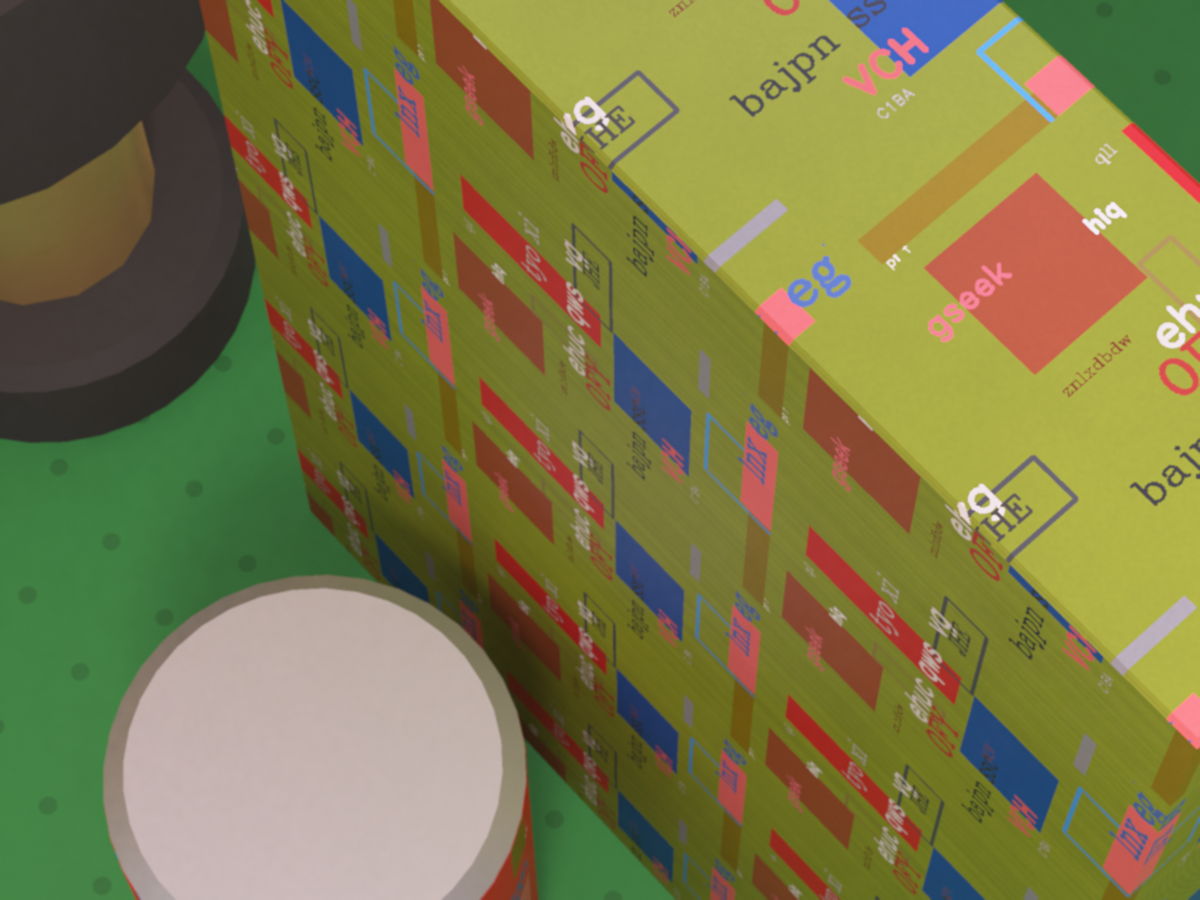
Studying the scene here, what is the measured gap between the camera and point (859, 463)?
0.474 meters

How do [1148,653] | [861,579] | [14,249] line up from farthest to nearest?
[14,249]
[861,579]
[1148,653]

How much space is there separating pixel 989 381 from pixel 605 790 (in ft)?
0.932

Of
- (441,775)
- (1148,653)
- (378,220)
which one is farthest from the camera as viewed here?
(441,775)

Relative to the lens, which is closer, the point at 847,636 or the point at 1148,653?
the point at 1148,653

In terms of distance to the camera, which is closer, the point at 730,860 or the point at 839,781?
the point at 839,781

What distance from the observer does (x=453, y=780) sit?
2.114 ft

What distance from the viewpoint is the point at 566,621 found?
2.171ft

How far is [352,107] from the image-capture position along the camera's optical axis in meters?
0.550

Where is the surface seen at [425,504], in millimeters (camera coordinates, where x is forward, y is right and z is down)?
(689, -32, 10)

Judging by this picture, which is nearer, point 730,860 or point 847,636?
point 847,636

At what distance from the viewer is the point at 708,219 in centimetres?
47.1

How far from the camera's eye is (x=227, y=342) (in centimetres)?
79.2

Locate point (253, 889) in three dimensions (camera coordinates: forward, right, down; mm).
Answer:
(637, -59, 75)

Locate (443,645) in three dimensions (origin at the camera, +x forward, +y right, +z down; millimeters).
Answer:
(654, -28, 34)

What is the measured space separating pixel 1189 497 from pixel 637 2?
0.317 feet

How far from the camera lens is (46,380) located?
0.758 metres

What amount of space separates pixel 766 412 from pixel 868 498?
2.0cm

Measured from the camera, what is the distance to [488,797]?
0.643 meters

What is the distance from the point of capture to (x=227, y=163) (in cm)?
77.5

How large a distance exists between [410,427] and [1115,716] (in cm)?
22.3

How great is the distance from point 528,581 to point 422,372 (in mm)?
57

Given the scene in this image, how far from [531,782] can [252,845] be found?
127 millimetres
